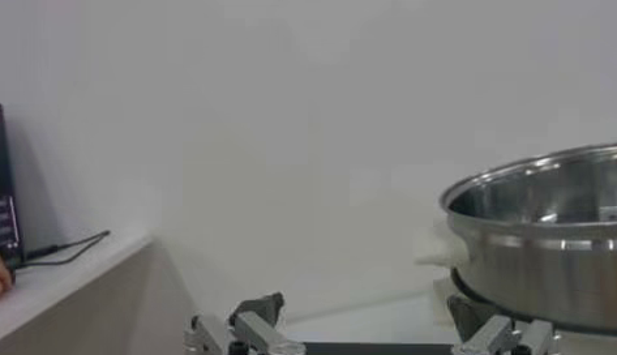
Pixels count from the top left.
What's the camera depth reading for the steamer at [611, 238] (millimetres)? Answer in a sentence.
Answer:
The steamer at [611, 238] has a depth from the camera of 238 millimetres.
Estimate how far from the lens point [552, 232] is. Report lengths in millimetres. Tell me briefly.
Answer:
Looking through the camera, point [552, 232] is about 259 millimetres away.
How far away does point [121, 242] sit from the point where this was shot (millimetres)? Tell me briefly.
Answer:
The picture puts point [121, 242] at a depth of 692 millimetres.
Estimate how far from the lens point [65, 52] is. Report lengths in millimetres. Tell me briefly.
Answer:
The distance between the lens and point [65, 52] is 729 millimetres.
What's the depth to point [378, 158] (millimetres)? Tell me briefly.
Answer:
By my estimate, point [378, 158] is 681 millimetres from the camera.
Let me know the depth of point [350, 37]. Report lengths in millimetres. Tell me briefly.
Answer:
Point [350, 37] has a depth from the camera of 664 millimetres.
